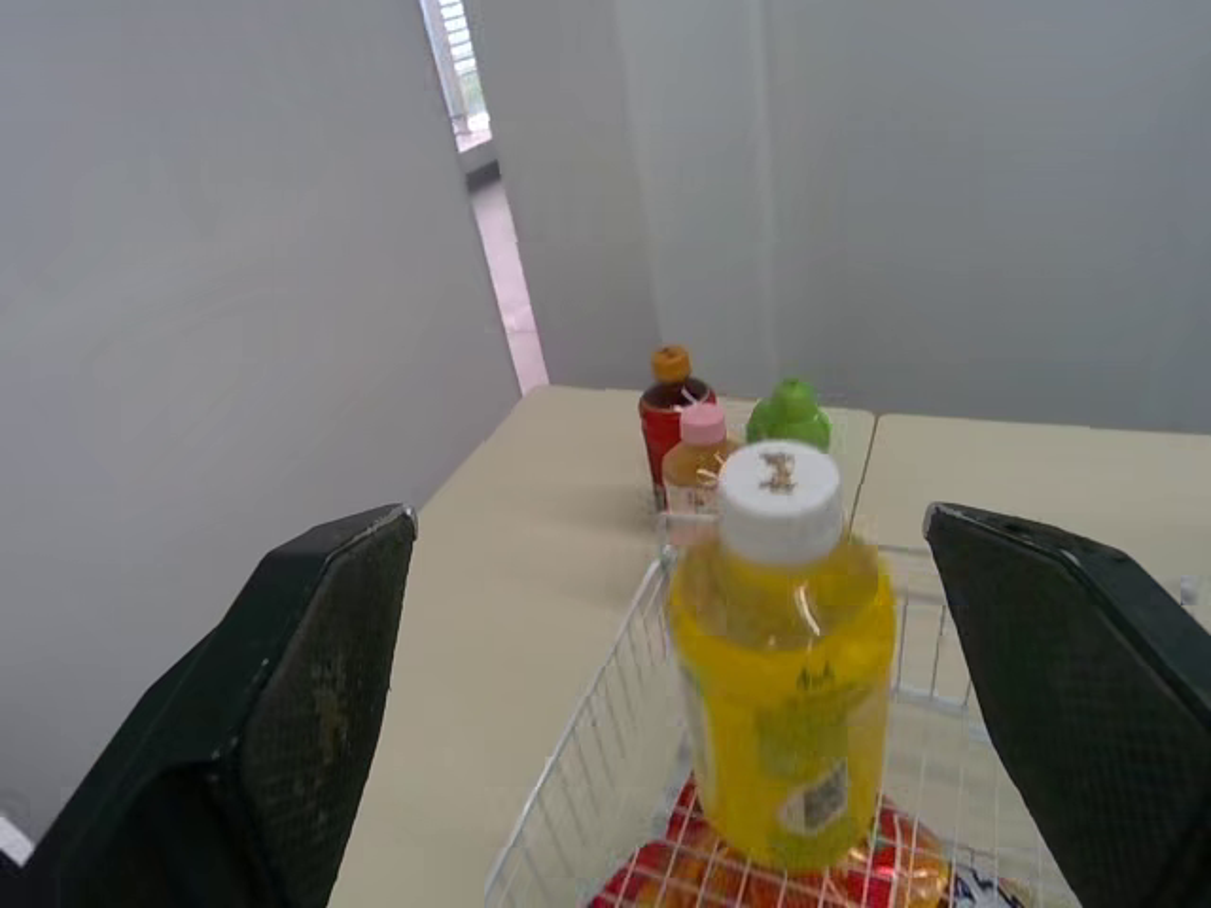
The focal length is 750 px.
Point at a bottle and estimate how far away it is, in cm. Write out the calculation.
Pixel: (780, 604)
Edge pixels: (681, 674), (894, 637)
Size in the image = √((894 - 681)² + (674 - 637)²) = 216 px
Physical size ≈ 5.4 cm
Distance from the camera = focal length · physical size / size in the image = 750 · 5.4 / 216 = 18.8 cm
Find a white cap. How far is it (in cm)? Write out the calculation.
Pixel: (780, 487)
Edge pixels: (718, 503), (841, 503)
Size in the image = 841 - 718 = 123 px
Physical size ≈ 2.8 cm
Distance from the camera = focal length · physical size / size in the image = 750 · 2.8 / 123 = 17.1 cm
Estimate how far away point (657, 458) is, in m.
0.585
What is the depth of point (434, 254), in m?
0.803
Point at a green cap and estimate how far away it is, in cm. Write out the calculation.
Pixel: (788, 415)
Edge pixels: (755, 408), (826, 417)
Size in the image = √((826 - 755)² + (417 - 408)²) = 72 px
Physical size ≈ 6.0 cm
Distance from the camera = focal length · physical size / size in the image = 750 · 6.0 / 72 = 62.5 cm
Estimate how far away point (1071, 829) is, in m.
0.071
